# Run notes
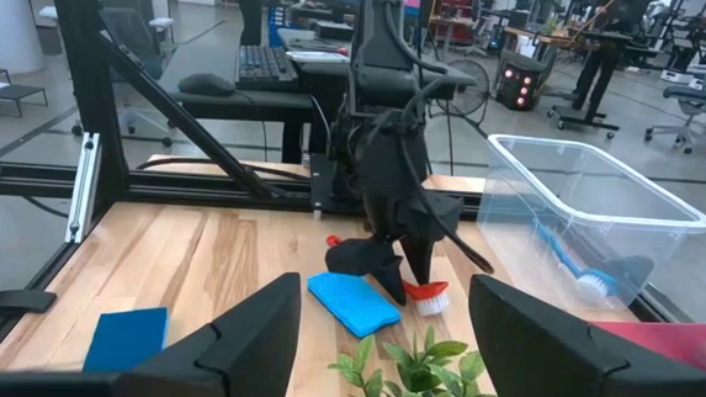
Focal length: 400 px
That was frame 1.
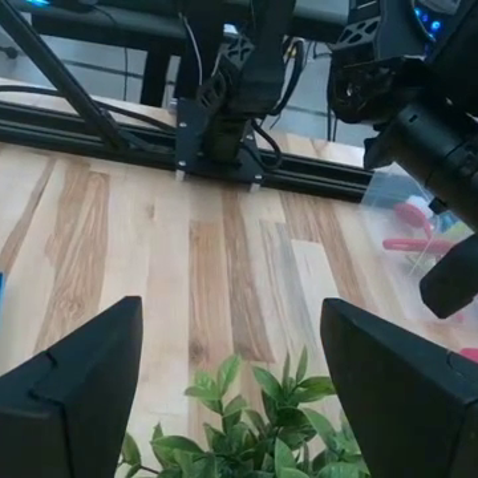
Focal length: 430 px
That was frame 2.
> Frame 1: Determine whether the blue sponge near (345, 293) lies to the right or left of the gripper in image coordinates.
left
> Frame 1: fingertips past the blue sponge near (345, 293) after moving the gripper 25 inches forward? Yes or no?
yes
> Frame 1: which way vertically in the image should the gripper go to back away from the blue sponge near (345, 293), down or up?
up
